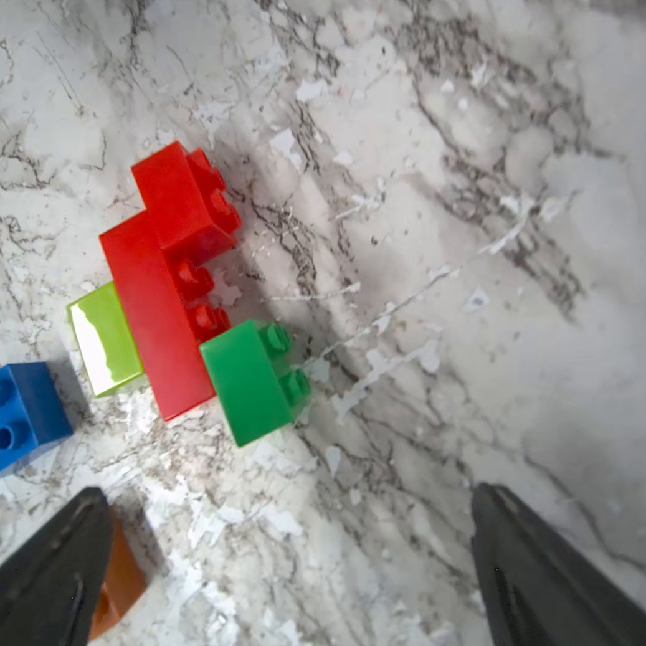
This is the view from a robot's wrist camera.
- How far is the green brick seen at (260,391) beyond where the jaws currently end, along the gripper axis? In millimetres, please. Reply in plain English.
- The green brick seen at (260,391): 34 mm.
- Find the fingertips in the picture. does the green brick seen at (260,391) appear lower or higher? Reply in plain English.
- The green brick seen at (260,391) is higher in the picture.
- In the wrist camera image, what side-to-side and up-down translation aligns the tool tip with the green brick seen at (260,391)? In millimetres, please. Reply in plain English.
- 7 mm left and 4 mm up, then it's aligned.
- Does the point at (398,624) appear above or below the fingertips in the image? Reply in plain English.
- The point at (398,624) appears below the fingertips in the image.
